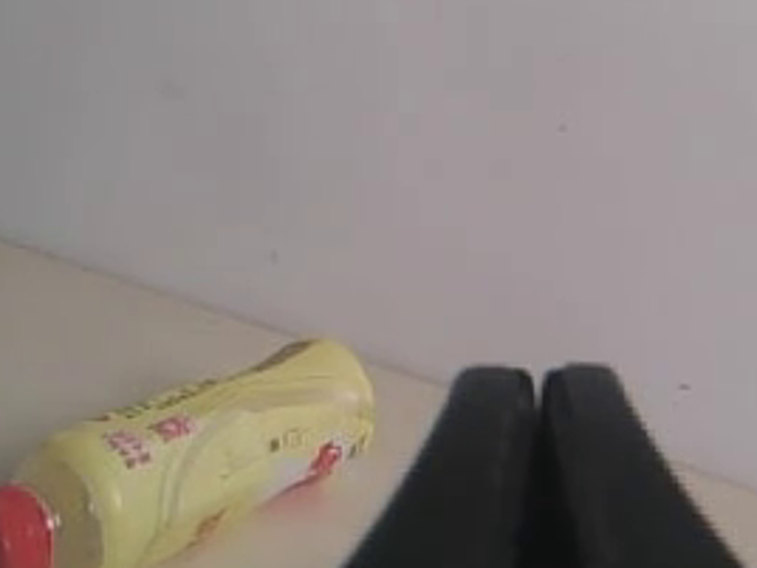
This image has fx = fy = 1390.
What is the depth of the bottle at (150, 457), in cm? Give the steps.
Real size ≈ 6.2 cm
Edges: (128, 409), (192, 545)
Apparent size = √((192 - 128)² + (545 - 409)²) = 150 px
Depth = focal length × real size / apparent size = 1390 × 6.2 / 150 = 57.5 cm
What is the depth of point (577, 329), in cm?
76.1
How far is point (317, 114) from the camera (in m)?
0.783
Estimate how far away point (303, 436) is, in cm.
62.7
